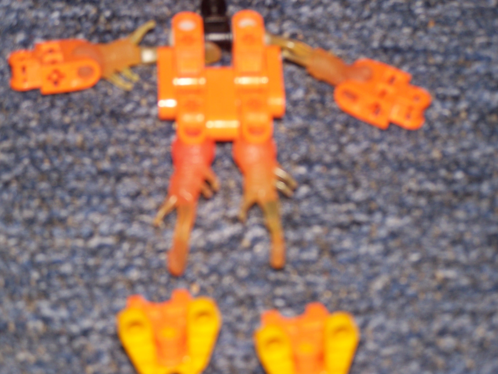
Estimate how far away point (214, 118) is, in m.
0.513
